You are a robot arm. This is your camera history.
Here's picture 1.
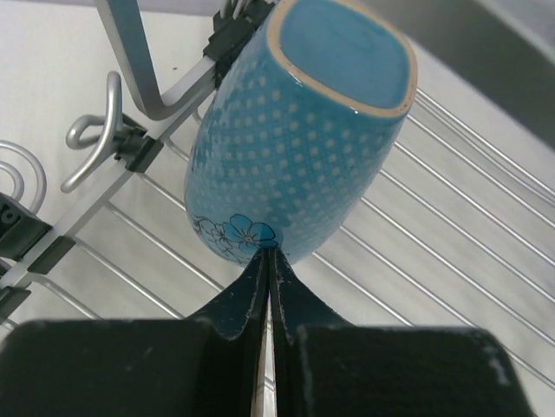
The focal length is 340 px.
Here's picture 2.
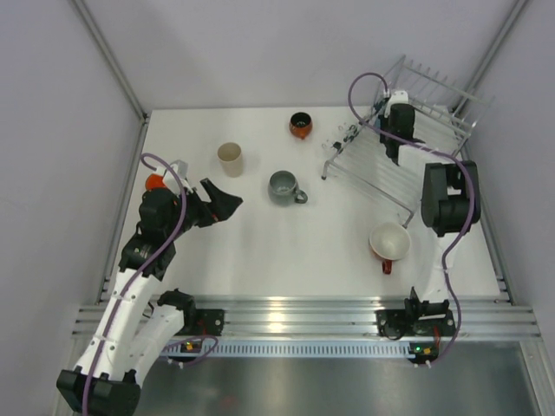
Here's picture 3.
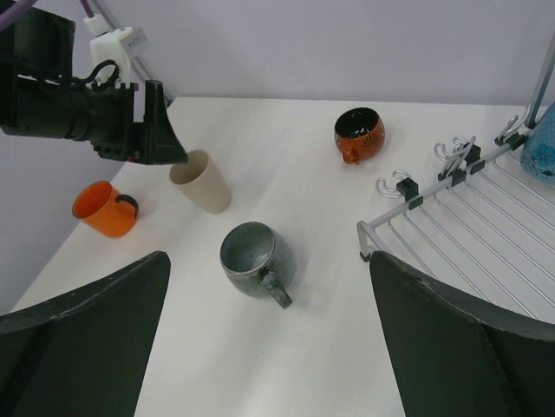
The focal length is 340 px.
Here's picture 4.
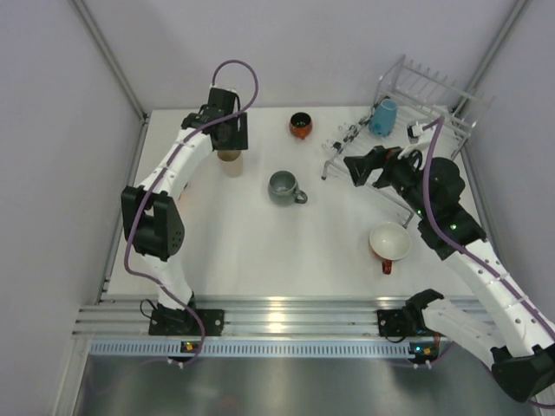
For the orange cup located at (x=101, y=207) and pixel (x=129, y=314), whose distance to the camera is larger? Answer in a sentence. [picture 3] I'd go with the orange cup located at (x=101, y=207).
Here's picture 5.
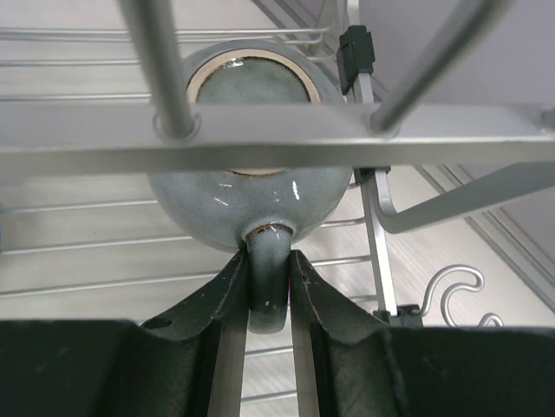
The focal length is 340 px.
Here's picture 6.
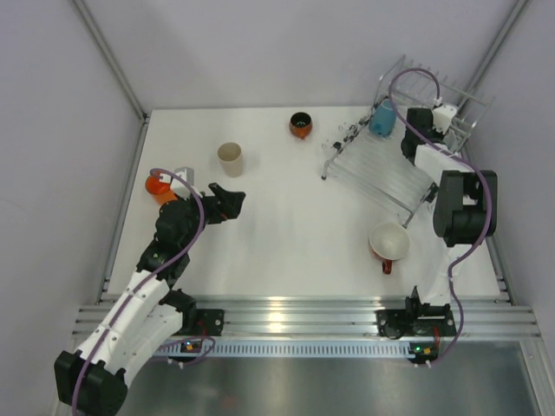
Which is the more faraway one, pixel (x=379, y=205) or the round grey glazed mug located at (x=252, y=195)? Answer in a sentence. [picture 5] Pixel (x=379, y=205) is the more distant one.
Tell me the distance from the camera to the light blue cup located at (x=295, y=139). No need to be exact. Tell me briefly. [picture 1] Approximately 10 centimetres.
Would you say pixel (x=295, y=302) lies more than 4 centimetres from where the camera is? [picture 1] yes
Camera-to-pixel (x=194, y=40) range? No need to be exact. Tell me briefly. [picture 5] Estimated at 26 centimetres.
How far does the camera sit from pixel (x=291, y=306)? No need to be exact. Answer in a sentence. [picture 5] I'd estimate 13 centimetres.
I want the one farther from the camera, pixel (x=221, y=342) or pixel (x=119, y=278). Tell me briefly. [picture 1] pixel (x=119, y=278)
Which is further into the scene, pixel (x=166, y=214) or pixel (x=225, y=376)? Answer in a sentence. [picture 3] I think pixel (x=166, y=214).
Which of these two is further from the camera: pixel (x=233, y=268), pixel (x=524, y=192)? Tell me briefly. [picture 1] Farther: pixel (x=524, y=192)
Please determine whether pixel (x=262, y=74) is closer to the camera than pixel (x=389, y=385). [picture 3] no
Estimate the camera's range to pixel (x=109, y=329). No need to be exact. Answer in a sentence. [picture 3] It's 9 centimetres away.
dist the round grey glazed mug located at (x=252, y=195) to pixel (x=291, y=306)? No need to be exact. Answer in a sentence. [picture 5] The distance is about 4 centimetres.
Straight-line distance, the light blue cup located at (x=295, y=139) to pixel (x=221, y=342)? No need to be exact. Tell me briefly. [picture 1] roughly 7 centimetres
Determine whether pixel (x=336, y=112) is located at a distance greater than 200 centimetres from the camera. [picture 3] no
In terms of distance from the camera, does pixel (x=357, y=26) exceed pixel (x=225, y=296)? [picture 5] yes
